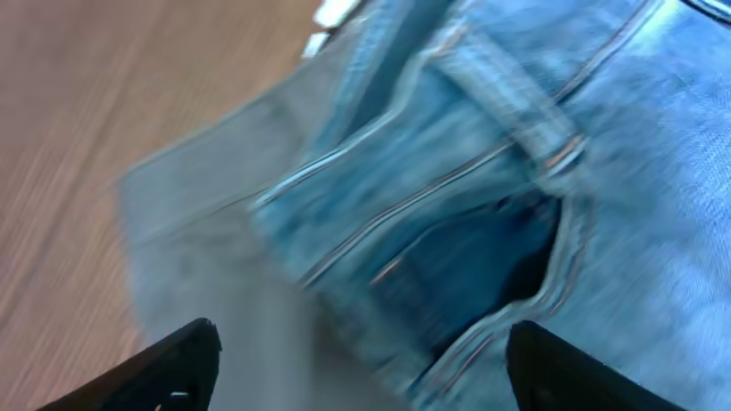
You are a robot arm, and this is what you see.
i need the depth for the spot at (58, 267)
Options: 20.9cm | 33.1cm | 13.2cm

20.9cm

Nearer to camera: the spot at (588, 369), or the spot at (77, 362)?
Options: the spot at (588, 369) | the spot at (77, 362)

the spot at (588, 369)

How far away from the viewer does the spot at (171, 216) sit?
Options: 16.3cm | 7.7cm | 3.6cm

16.3cm

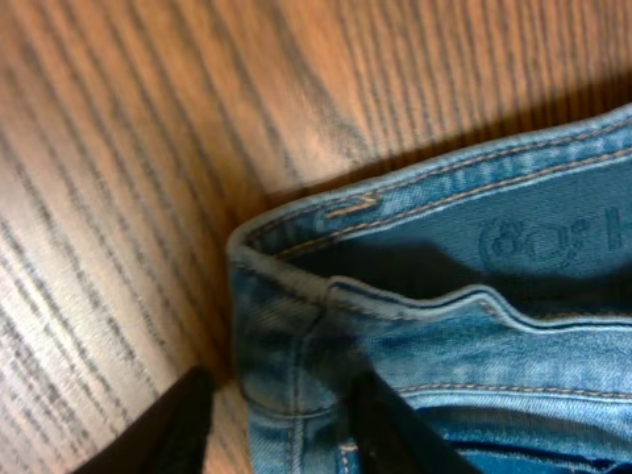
i need the depth for the spot at (598, 411)
Options: 10.7cm | 3.6cm | 2.1cm | 6.2cm

10.7cm

How far away from the viewer does the spot at (137, 216) sit?
Options: 8.5cm | 3.1cm | 5.1cm

8.5cm

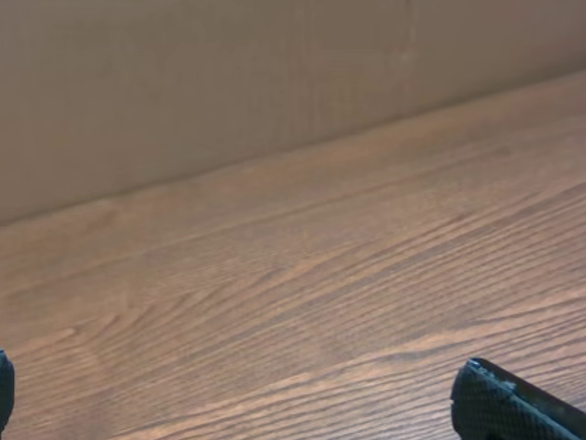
i need the depth for the spot at (343, 379)
Options: 70.2cm | 46.4cm | 30.7cm | 20.3cm

30.7cm

How far away from the viewer does the spot at (290, 390) sit?
Options: 17.7cm | 30.3cm

30.3cm

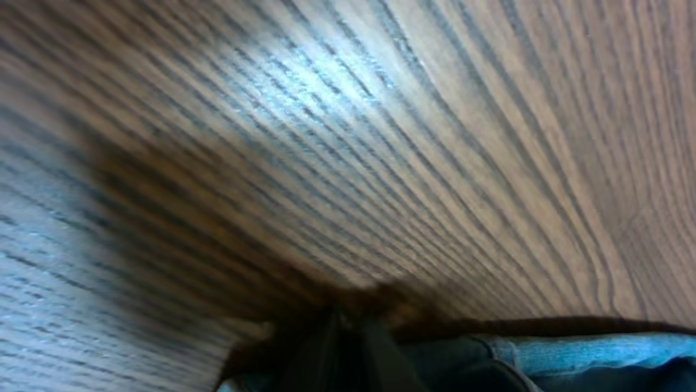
i need the depth for the spot at (197, 181)
Options: 6.8cm | 12.9cm

6.8cm

How far away from the viewer does the spot at (210, 210) sit?
Options: 7.1cm | 11.2cm

7.1cm

